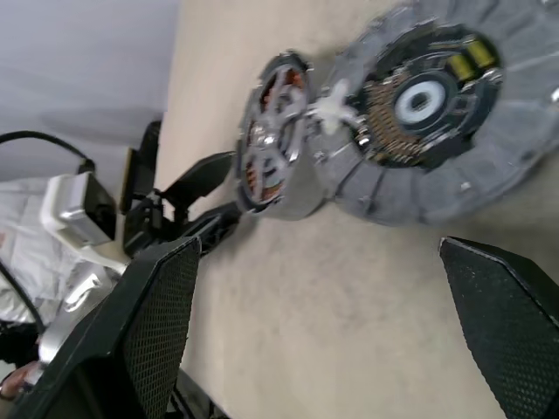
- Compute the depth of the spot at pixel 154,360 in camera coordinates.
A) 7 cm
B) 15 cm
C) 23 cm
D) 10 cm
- A)
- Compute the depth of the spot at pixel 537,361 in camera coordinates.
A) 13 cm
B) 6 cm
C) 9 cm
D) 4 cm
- B)
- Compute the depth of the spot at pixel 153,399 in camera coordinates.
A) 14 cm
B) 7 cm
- B)
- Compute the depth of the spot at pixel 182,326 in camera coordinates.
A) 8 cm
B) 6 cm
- A)
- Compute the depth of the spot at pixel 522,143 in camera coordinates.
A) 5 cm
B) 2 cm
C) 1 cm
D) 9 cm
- D)
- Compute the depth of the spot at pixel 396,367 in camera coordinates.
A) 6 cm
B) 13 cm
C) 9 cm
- B)
